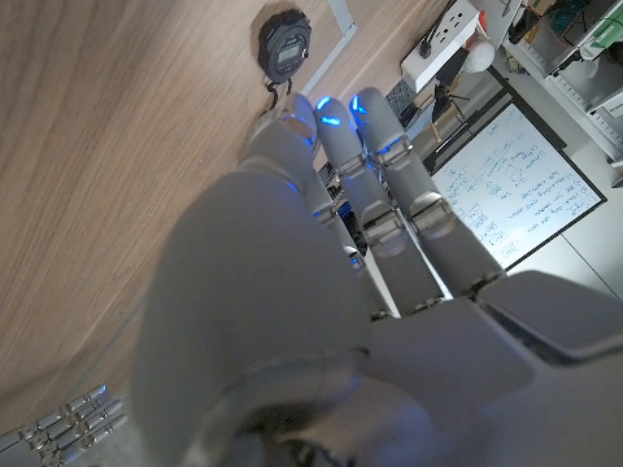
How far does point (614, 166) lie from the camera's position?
164.4cm

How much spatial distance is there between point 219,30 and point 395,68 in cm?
40.0

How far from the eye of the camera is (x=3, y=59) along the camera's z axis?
190mm

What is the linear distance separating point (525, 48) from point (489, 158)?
0.624 metres

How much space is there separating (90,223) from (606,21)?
1953mm

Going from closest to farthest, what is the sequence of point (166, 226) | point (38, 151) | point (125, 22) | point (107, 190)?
point (125, 22), point (38, 151), point (107, 190), point (166, 226)

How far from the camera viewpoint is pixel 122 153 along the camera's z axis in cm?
29.9

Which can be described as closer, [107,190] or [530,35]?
[107,190]

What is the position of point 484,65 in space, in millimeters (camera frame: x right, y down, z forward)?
(837, -740, 1394)

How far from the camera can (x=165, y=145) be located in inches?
12.94

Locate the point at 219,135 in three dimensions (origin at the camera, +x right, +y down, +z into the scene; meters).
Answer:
(-0.115, -0.113, 0.374)

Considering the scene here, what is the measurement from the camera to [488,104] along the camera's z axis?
73.38 inches

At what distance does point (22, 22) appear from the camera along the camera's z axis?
18.3cm

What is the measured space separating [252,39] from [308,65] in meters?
0.104

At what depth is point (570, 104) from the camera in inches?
67.39

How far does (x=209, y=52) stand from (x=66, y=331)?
477 mm

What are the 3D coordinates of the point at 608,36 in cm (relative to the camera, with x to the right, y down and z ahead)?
(131.7, -79.9, 127.2)

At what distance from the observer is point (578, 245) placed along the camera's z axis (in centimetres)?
189.9

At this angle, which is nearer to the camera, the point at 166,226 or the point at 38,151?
the point at 38,151

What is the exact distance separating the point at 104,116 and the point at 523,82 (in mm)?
2354

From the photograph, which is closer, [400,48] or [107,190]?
[107,190]

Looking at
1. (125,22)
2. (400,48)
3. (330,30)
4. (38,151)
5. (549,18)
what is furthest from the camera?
(549,18)

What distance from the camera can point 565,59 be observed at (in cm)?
155.2
